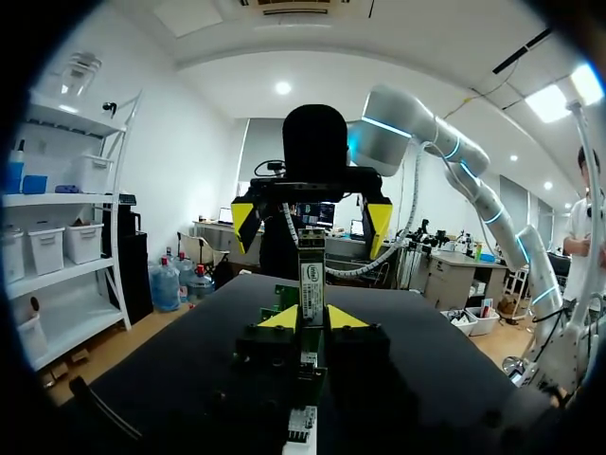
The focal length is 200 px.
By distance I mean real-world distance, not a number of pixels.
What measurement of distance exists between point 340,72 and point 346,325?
2.40 metres

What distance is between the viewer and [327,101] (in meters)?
2.34

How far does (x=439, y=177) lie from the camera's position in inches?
111.41

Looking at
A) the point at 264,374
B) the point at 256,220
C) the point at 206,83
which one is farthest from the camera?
the point at 206,83

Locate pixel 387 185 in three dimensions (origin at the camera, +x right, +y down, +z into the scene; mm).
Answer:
(1218, -752, 3005)

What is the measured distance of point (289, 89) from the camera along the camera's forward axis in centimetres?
209.5

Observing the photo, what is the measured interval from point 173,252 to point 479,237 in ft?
14.63

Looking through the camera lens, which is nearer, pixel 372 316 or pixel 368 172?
pixel 368 172

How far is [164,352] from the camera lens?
21.7cm

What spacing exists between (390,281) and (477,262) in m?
1.29

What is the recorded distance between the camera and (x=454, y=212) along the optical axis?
9.256ft

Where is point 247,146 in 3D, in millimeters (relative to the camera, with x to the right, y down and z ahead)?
(-1120, -1475, 3097)

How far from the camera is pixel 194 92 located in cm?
179.7

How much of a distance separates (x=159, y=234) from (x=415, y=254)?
3098mm

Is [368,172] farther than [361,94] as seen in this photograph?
No

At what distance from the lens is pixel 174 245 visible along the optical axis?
205.5cm

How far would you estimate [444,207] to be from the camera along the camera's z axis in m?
2.84
